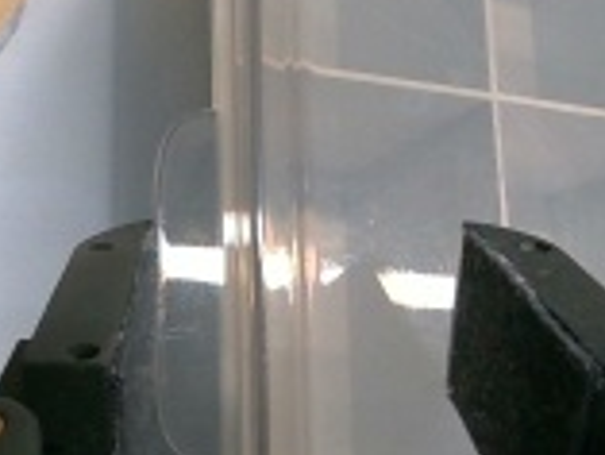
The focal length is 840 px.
depth to the surface at 595,183 - 228 mm
spatial distance the surface at 40,36 to the surface at 82,106 - 18 mm
distance from camera to the surface at 40,36 - 184 mm
